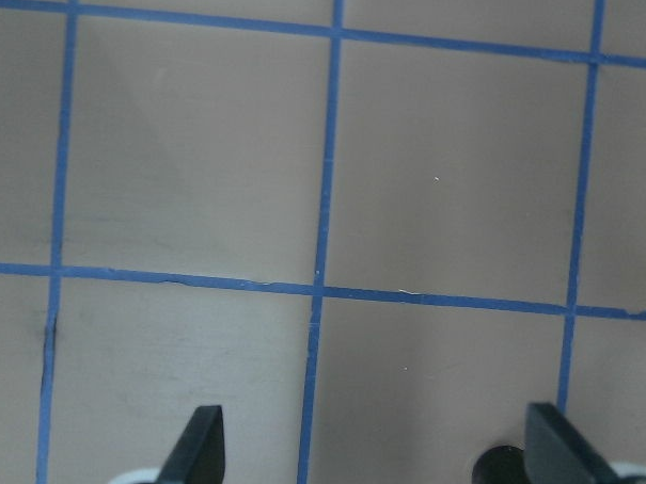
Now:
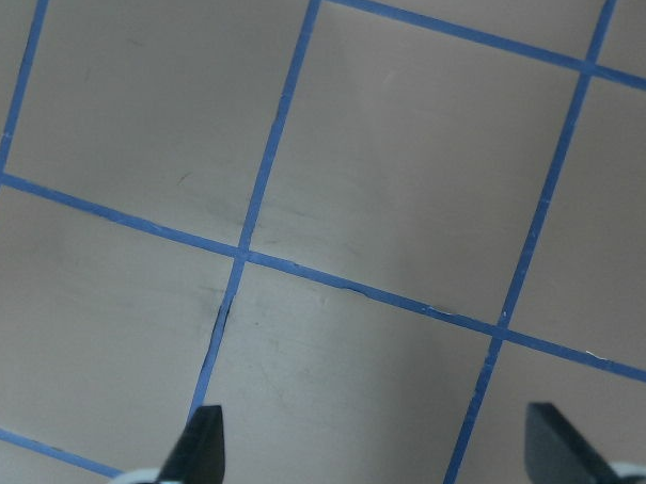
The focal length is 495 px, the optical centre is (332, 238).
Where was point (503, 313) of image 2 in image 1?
[316, 272]
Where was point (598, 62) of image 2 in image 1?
[344, 25]
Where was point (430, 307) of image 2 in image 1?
[248, 281]
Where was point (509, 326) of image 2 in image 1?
[325, 283]
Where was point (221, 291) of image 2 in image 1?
[43, 311]
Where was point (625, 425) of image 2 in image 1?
[449, 349]
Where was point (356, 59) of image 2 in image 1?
[124, 64]
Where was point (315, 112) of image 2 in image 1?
[96, 121]
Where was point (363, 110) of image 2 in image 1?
[142, 110]
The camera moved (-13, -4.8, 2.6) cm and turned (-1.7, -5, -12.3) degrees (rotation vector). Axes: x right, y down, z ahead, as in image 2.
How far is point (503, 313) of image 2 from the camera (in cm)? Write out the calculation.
Match in image 1: (316, 272)
Lens distortion: small
Corrected for the turn = (316, 272) rotated by (1.7, 5, 12.3) degrees = (354, 258)
Shift in x = 354 - 503 = -149 px
Pixels from centre = 354 - 332 = 22 px
Depth = (focal length · move right - pixels from centre · move ahead) / shift = (495 · (-13) - 22 · 2.6) / (-149) = (-6435 - 57.2) / (-149) = -6492.2 / (-149) = 43.6 cm
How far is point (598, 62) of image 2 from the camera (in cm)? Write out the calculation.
Match in image 1: (344, 25)
Lens distortion: small
Corrected for the turn = (344, 25) rotated by (1.7, 5, 12.3) degrees = (435, 18)
Shift in x = 435 - 598 = -163 px
Pixels from centre = 435 - 332 = 103 px
Depth = (focal length · move right - pixels from centre · move ahead) / shift = (495 · (-13) - 103 · 2.6) / (-163) = (-6435 - 267.8) / (-163) = -6702.8 / (-163) = 41.1 cm
